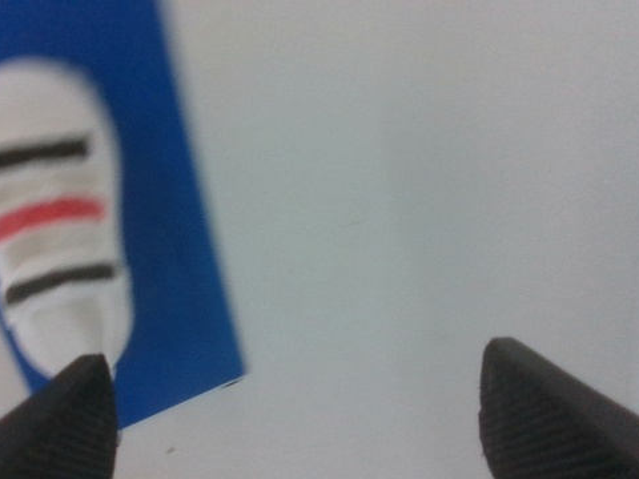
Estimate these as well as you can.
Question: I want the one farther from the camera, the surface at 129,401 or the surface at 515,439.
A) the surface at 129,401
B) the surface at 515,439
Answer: A

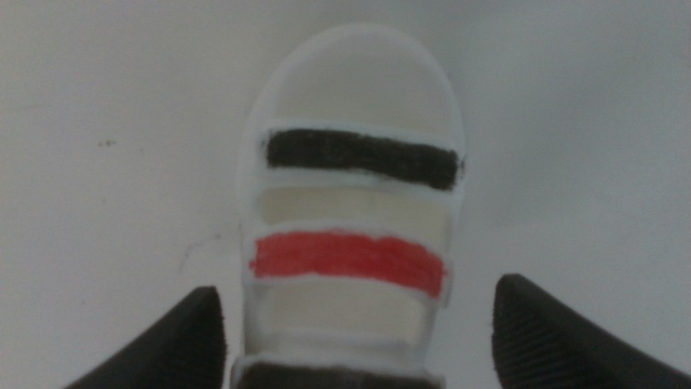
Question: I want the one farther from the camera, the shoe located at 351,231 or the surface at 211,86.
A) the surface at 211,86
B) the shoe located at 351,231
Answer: A

